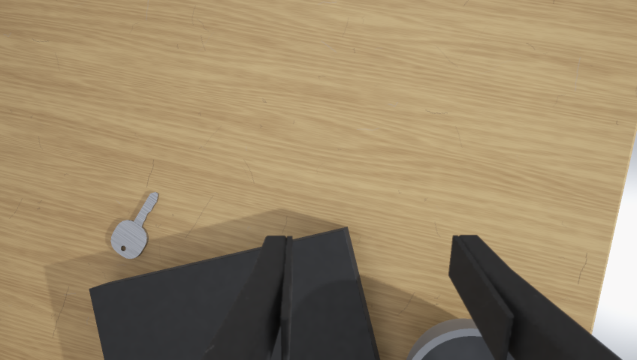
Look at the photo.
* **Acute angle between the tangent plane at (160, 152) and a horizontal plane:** 0 deg
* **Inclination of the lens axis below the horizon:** 81 deg
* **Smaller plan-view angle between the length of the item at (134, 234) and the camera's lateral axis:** 58 deg
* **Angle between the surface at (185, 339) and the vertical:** 90 deg
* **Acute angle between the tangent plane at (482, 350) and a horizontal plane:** 0 deg
